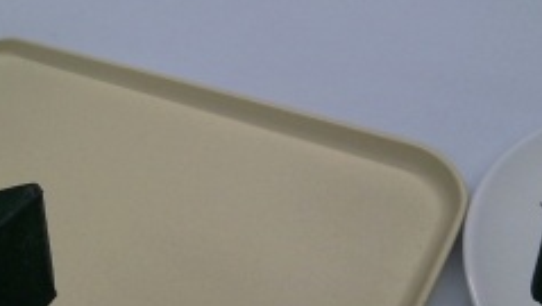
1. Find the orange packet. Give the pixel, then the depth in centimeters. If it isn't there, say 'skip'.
skip
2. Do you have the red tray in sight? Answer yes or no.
No.
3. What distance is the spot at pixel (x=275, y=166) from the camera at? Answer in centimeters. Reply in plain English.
Along the camera's viewing axis, the spot at pixel (x=275, y=166) is 25.6 cm out.
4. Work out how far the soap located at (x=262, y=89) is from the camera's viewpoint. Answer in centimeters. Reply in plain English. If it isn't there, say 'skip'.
skip
